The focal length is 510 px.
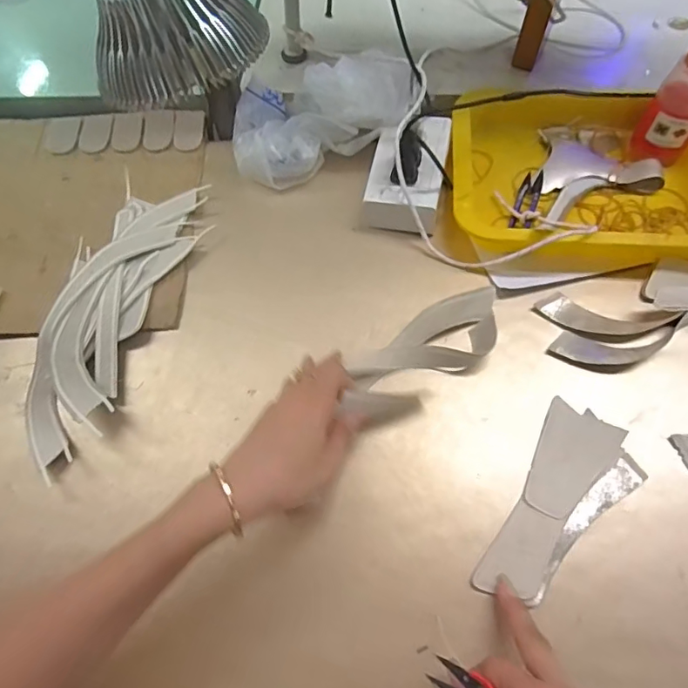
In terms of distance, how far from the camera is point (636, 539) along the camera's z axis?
370 millimetres

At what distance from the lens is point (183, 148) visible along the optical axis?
0.554 meters

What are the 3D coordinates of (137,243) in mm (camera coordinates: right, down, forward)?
(-198, -97, 493)

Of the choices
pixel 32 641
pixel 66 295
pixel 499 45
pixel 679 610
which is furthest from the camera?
pixel 499 45

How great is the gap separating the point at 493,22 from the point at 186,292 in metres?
0.465

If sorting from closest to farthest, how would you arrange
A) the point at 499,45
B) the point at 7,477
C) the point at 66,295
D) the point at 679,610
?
the point at 679,610, the point at 7,477, the point at 66,295, the point at 499,45

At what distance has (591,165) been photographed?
1.695 feet

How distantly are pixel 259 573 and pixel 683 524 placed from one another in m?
0.311

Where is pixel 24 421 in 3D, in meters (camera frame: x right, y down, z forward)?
(-0.265, 0.065, 0.427)

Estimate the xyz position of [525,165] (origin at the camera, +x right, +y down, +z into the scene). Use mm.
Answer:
(188, -185, 531)

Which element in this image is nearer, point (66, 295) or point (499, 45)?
point (66, 295)

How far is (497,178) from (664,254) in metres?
0.171

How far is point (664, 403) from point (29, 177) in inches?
25.25

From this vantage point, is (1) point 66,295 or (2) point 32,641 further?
(1) point 66,295

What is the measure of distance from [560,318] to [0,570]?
1.600 feet

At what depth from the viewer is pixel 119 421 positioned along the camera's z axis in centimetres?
42.8

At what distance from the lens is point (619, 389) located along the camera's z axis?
41.9 cm

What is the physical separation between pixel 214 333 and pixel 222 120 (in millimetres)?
239

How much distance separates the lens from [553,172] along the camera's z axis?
51.4cm

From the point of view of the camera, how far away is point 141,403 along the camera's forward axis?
434 mm

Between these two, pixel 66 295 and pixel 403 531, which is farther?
pixel 66 295

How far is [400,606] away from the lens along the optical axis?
361mm

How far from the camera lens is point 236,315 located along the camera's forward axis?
469 mm
